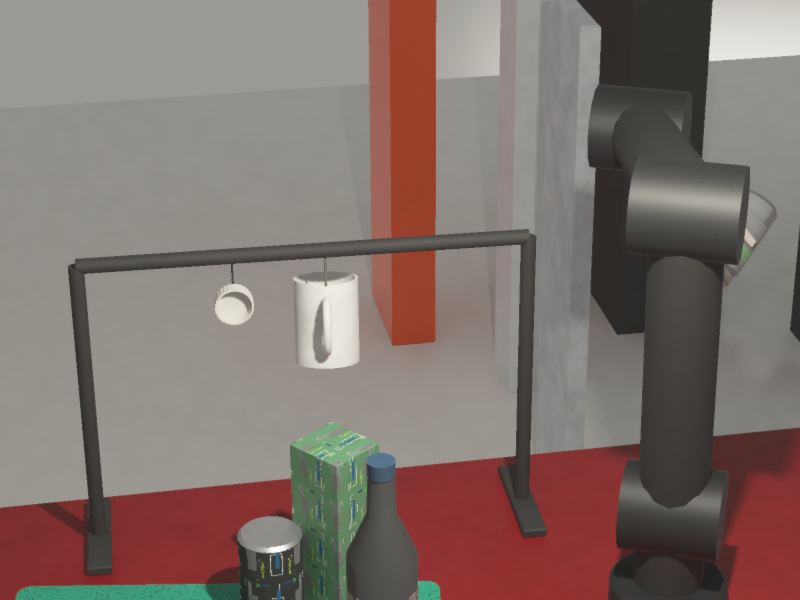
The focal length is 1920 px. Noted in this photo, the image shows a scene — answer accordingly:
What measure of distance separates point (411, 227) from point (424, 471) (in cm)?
220.4

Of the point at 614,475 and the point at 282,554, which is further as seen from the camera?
the point at 614,475

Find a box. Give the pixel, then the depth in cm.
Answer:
(328, 503), 216.6 cm

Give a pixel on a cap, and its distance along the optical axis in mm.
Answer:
(233,304), 2270 mm

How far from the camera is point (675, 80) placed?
4.600 metres

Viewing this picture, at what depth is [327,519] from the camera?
7.142 feet

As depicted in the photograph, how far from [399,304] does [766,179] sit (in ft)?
5.102

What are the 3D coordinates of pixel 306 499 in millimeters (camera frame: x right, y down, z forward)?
(-107, 228, 2191)

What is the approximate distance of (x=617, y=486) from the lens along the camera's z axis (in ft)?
8.175

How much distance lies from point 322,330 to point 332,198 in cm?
341.8

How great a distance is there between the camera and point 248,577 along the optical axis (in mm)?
2189

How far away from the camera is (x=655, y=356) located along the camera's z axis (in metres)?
2.062

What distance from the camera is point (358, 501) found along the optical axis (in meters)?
2.183

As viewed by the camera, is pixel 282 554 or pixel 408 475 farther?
pixel 408 475

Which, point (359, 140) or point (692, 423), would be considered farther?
point (359, 140)

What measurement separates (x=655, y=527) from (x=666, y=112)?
511 mm

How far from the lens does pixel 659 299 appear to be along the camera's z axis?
2.023 m

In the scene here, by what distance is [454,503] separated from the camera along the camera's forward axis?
2.457 meters

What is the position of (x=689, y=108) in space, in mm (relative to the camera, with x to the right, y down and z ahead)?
(357, -236, 2372)
